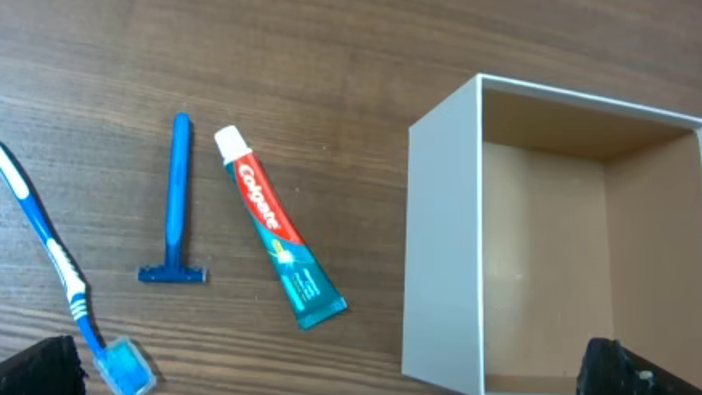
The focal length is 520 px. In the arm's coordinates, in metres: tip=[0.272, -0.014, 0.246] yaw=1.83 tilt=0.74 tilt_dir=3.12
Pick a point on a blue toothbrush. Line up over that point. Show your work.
Blue toothbrush: pixel (122, 365)
Spot straight below the gripper: (228, 327)
Error right in the image: about -0.062 m
Error up in the image: about -0.022 m
Image right, in the arm's axes = (cos(yaw), sin(yaw)) = (cos(1.83), sin(1.83)) = (-0.256, 0.967)
Image up, in the arm's axes = (-sin(yaw), cos(yaw)) = (-0.967, -0.256)
Move = error right * image right + error up * image up = -0.062 * (-0.256, 0.967) + (-0.022) * (-0.967, -0.256) = (0.037, -0.054) m
Target = tip + move = (0.272, -0.014) + (0.037, -0.054) = (0.309, -0.068) m
Distance to move = sqrt(0.037^2 + (-0.054)^2) = 0.065 m
Lined up before moving (within 0.02 m)? 0.065 >= 0.02, so no
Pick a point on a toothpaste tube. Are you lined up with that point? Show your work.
Toothpaste tube: pixel (318, 304)
Spot straight below the gripper: (228, 327)
Error right in the image: about 0.058 m
Error up in the image: about 0.016 m
Image right, in the arm's axes = (cos(yaw), sin(yaw)) = (cos(1.83), sin(1.83)) = (-0.256, 0.967)
Image up, in the arm's axes = (-sin(yaw), cos(yaw)) = (-0.967, -0.256)
Move = error right * image right + error up * image up = 0.058 * (-0.256, 0.967) + 0.016 * (-0.967, -0.256) = (-0.030, 0.052) m
Target = tip + move = (0.272, -0.014) + (-0.030, 0.052) = (0.242, 0.038) m
Distance to move = sqrt((-0.030)^2 + 0.052^2) = 0.060 m
Lined up (within 0.02 m)? 0.060 >= 0.02, so no
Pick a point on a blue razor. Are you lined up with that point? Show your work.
Blue razor: pixel (172, 272)
Spot straight below the gripper: (228, 327)
Error right in the image: about -0.038 m
Error up in the image: about 0.034 m
Image right, in the arm's axes = (cos(yaw), sin(yaw)) = (cos(1.83), sin(1.83)) = (-0.256, 0.967)
Image up, in the arm's axes = (-sin(yaw), cos(yaw)) = (-0.967, -0.256)
Move = error right * image right + error up * image up = -0.038 * (-0.256, 0.967) + 0.034 * (-0.967, -0.256) = (-0.023, -0.045) m
Target = tip + move = (0.272, -0.014) + (-0.023, -0.045) = (0.249, -0.059) m
Distance to move = sqrt((-0.023)^2 + (-0.045)^2) = 0.051 m
Lined up (within 0.02 m)? 0.051 >= 0.02, so no
